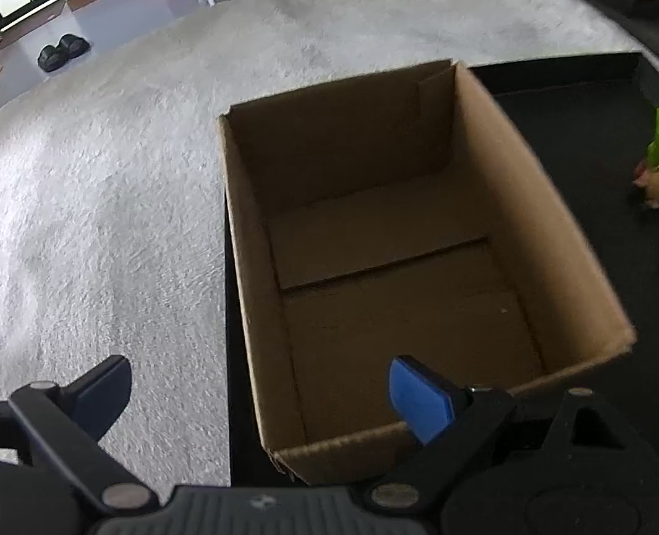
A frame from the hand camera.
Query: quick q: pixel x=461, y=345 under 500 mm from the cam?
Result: Yes
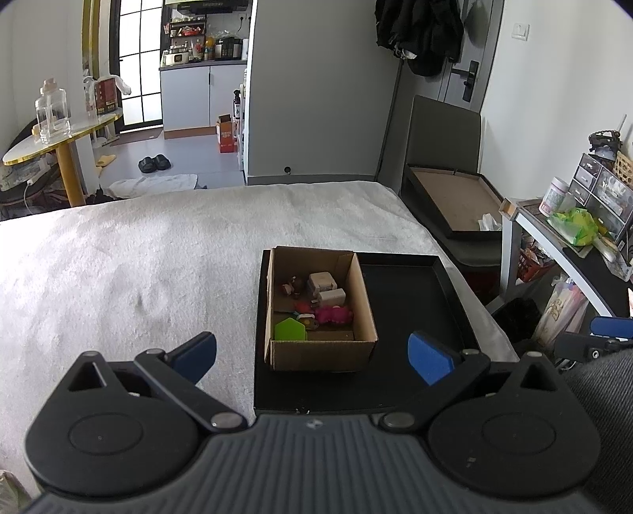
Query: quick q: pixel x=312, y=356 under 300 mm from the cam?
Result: No
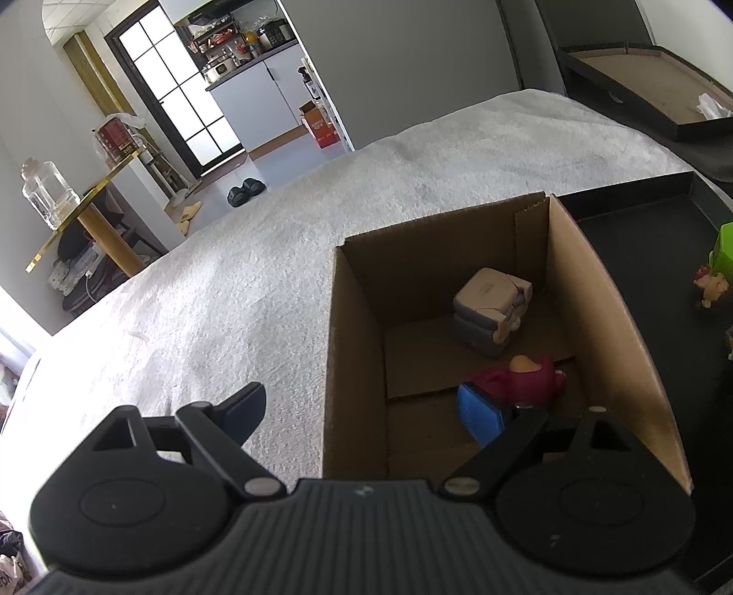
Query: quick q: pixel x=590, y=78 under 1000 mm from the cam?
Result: Yes
